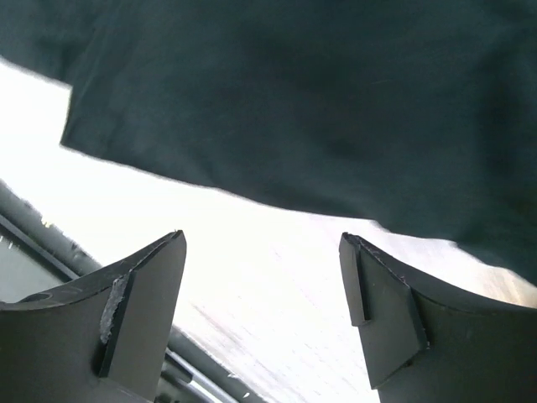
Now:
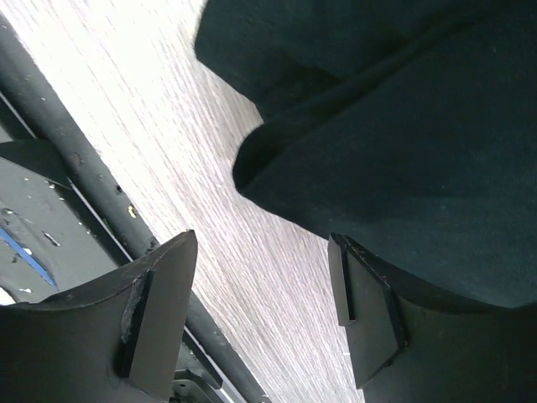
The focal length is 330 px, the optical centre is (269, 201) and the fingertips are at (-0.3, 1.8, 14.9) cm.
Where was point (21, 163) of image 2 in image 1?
out of view
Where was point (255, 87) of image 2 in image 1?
[51, 66]
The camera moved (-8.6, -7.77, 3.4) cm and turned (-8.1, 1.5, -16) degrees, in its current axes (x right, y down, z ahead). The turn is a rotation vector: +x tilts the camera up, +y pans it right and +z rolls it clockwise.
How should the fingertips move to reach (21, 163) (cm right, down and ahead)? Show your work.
Same point in image 1: out of view, so can't triangulate
Depth: about 18.3 cm
Right of the camera: about -14.0 cm
Down from the camera: about -2.1 cm
Offset = (right, down, depth) - fingertips = (-14.0, -2.1, 18.3) - (-0.3, 1.8, 14.9) = (-13.7, -3.9, 3.4) cm
Between the fingers? no
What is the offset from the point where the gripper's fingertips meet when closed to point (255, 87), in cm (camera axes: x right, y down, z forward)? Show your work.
Same point in image 1: (51, 66)
Lens distortion: small
Without the rotation = (51, 66) rotated by (8.1, -1.5, 16) degrees = (76, -59)
Shift in x = 76 - 255 = -179 px
Pixels from centre = 76 - 269 = -193 px
Depth = (focal length * move right - pixels from centre * move ahead) / shift = (330 * (-8.6) - (-193) * 3.4) / (-179) = (-2838 - (-656.2)) / (-179) = -2181.8 / (-179) = 12.2 cm
Right of the camera = (x - centre x) * depth / focal length = (255 - 269) * 12.2 / 330 = -0.5 cm
Down from the camera = (y - centre y) * depth / focal length = (87 - 201) * 12.2 / 330 = -4.2 cm
Offset = (right, down, depth) - fingertips = (-0.5, -4.2, 12.2) - (-0.3, 1.8, 14.9) = (-0.2, -6.0, -2.7) cm
Between the fingers? no
